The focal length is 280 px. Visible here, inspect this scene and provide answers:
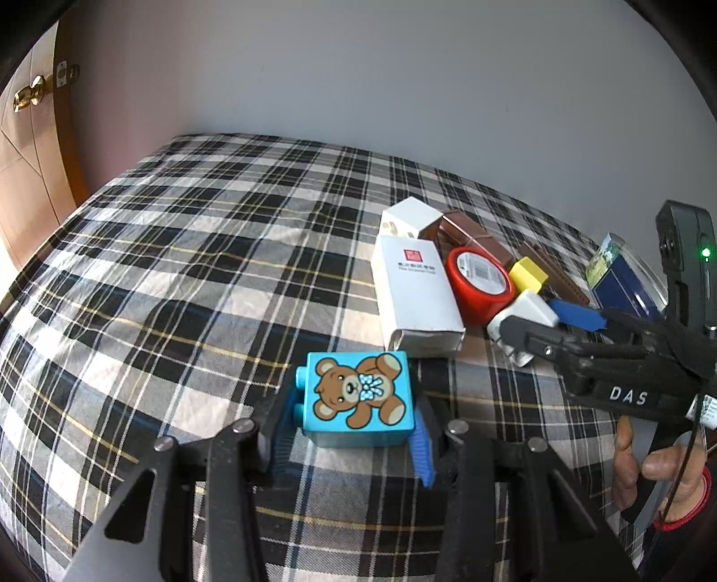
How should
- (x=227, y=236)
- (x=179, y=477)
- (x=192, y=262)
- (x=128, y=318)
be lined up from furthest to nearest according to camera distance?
(x=227, y=236), (x=192, y=262), (x=128, y=318), (x=179, y=477)

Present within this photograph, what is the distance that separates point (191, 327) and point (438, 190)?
31.1cm

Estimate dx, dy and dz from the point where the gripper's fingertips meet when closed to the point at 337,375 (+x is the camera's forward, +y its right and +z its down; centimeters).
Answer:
(-3.0, -0.5, -0.9)

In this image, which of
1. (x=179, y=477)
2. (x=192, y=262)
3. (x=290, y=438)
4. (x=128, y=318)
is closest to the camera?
(x=179, y=477)

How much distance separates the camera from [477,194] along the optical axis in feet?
1.11

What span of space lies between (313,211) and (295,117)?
233mm

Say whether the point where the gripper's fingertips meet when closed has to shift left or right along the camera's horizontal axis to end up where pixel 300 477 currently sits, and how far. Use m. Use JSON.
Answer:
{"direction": "left", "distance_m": 0.021}

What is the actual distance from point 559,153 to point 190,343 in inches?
21.12

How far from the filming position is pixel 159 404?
4.00 inches

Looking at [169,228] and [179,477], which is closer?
[179,477]

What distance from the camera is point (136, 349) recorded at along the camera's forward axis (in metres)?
0.12

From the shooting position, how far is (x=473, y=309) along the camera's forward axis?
0.532 feet

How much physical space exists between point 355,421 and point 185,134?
495 millimetres

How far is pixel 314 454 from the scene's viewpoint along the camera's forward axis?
105mm

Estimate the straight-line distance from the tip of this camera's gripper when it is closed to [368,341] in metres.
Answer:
0.03

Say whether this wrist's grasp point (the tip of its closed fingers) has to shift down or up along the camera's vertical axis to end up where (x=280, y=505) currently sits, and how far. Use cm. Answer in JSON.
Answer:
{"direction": "down", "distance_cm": 4.6}

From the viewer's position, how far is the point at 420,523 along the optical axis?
3.51 inches

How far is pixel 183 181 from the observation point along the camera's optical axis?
0.755ft

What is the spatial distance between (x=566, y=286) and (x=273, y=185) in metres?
0.31

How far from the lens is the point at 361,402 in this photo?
96mm

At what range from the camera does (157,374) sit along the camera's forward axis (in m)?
0.11

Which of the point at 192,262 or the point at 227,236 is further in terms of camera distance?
the point at 227,236

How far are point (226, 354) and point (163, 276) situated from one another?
7.8cm

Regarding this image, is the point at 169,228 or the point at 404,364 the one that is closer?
the point at 404,364

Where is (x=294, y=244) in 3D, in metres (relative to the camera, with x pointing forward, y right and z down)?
(0.190, -0.040, -0.045)

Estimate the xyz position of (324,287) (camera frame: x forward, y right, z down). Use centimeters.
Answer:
(16.8, -1.6, -1.2)

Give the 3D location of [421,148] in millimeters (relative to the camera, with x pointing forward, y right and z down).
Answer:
(351, 106, -237)
